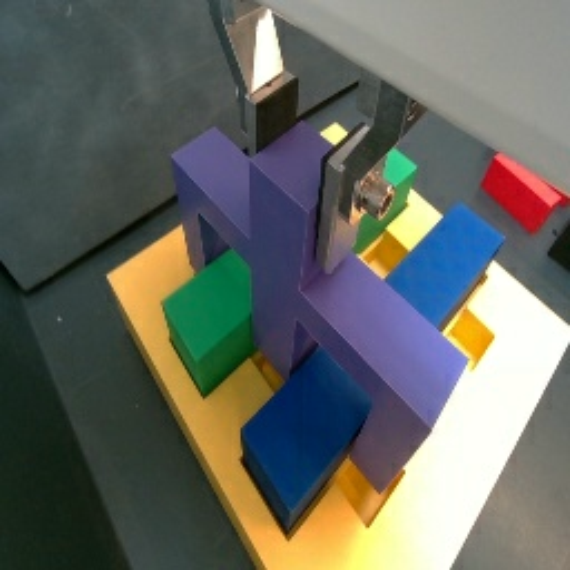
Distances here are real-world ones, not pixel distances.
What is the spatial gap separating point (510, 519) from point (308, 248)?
21.5 cm

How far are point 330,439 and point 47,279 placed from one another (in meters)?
0.269

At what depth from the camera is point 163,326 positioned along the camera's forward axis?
0.224m

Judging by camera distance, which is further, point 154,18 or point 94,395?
point 154,18

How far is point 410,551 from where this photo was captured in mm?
170

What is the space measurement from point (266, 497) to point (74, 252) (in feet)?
0.760

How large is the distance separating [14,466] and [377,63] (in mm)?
194

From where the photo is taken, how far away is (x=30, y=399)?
0.685 feet

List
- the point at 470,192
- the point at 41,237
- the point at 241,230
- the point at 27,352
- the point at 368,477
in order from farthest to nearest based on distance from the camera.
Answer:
the point at 470,192
the point at 41,237
the point at 27,352
the point at 368,477
the point at 241,230

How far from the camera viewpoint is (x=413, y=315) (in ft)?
0.473

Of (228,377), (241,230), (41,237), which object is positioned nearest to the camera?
(241,230)

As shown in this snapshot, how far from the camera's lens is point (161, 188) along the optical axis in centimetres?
33.5

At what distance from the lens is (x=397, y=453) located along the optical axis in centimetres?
14.8

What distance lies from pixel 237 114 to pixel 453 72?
33.8cm

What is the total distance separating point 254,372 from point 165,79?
242 mm

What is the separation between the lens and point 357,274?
0.153 meters

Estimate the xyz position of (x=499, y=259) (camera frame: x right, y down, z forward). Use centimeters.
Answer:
(21.8, -2.1, 34.0)

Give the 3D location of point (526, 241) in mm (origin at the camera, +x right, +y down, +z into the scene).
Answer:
(255, -35, 354)

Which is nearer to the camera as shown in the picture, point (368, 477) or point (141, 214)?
point (368, 477)

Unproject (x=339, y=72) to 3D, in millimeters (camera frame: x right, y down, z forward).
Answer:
(79, -207, 444)

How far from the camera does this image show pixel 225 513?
223mm

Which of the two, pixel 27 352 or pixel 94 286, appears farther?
pixel 94 286

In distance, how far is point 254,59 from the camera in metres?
0.126
